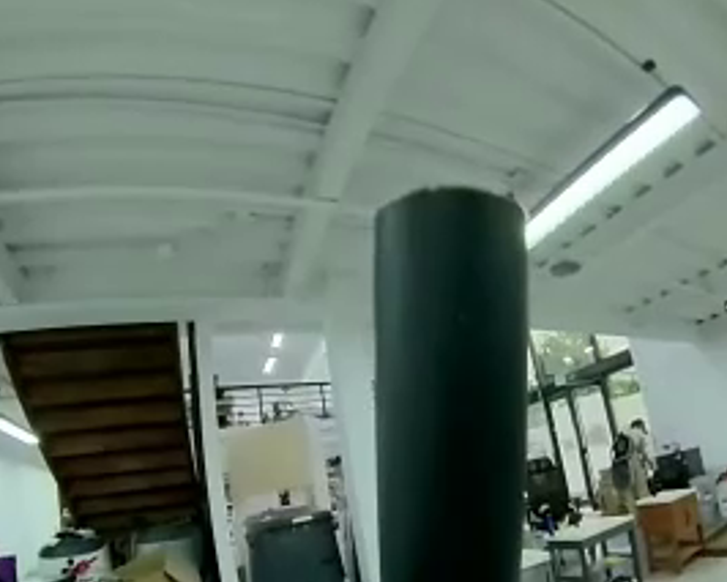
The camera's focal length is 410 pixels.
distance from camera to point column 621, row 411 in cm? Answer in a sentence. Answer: The camera depth at point column 621, row 411 is 457 cm.
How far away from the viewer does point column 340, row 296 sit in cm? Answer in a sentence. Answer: The depth of point column 340, row 296 is 303 cm.
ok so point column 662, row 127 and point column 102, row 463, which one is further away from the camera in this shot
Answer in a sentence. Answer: Measured from the camera, the farther of point column 662, row 127 and point column 102, row 463 is point column 102, row 463.
